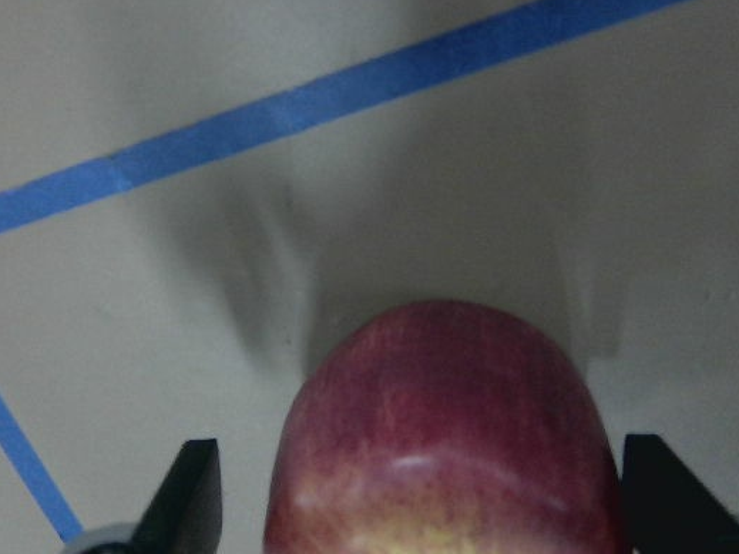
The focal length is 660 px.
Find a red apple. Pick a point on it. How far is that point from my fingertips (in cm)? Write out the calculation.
Where the fingertips would meet: pixel (416, 451), depth ≈ 16.0 cm
Red apple: pixel (444, 433), depth ≈ 12.7 cm
Ahead = object depth − fingertip depth = 12.7 − 16.0 = -3.3 cm
Right of the fingertips ≈ 0.3 cm
Down from the fingertips ≈ -1.5 cm
Straight-line distance = √(ahead² + right² + down²) = √((-3.3)² + 0.3² + (-1.5)²) = 3.6 cm
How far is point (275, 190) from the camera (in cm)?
15.5
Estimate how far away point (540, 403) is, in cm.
13.5
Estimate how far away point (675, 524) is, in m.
0.119
